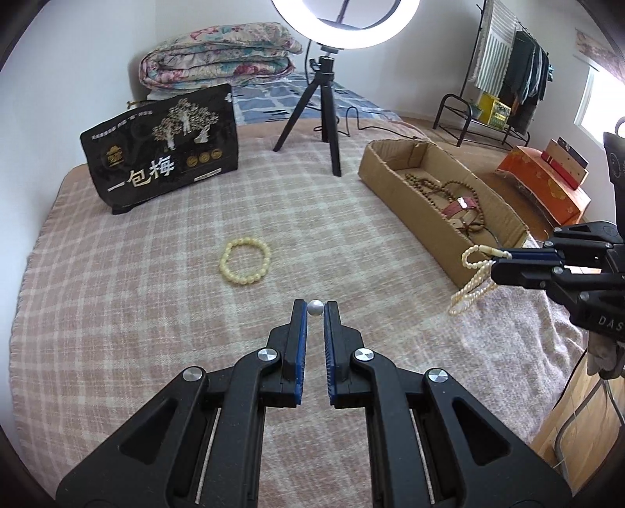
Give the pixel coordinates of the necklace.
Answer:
(475, 279)

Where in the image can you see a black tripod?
(324, 113)

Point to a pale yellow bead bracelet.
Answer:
(245, 261)

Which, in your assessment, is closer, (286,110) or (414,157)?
(414,157)

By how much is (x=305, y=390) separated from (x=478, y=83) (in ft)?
7.346

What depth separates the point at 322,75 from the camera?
31.3 cm

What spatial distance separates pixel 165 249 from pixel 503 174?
195.2cm

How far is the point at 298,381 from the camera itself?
7.3 centimetres

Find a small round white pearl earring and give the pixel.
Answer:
(315,308)

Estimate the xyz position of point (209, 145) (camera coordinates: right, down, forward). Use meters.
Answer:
(-0.155, -0.152, 0.314)

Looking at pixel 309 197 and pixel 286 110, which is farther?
pixel 286 110

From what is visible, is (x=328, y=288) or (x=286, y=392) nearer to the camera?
(x=286, y=392)

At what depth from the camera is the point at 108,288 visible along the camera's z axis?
0.667 ft

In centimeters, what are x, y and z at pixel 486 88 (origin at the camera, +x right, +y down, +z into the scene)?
(147.2, -134.3, 129.6)

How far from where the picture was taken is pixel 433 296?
0.249 meters

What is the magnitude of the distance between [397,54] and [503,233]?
184.8 centimetres

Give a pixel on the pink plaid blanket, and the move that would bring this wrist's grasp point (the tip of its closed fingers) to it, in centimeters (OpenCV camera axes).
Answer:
(137, 321), offset (-18.1, 4.2, 6.1)

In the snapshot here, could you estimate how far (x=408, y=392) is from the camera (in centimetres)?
6.4

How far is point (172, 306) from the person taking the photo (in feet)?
0.685

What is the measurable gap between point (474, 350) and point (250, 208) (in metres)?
0.330

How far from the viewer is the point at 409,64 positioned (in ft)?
4.717

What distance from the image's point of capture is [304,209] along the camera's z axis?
0.323 meters
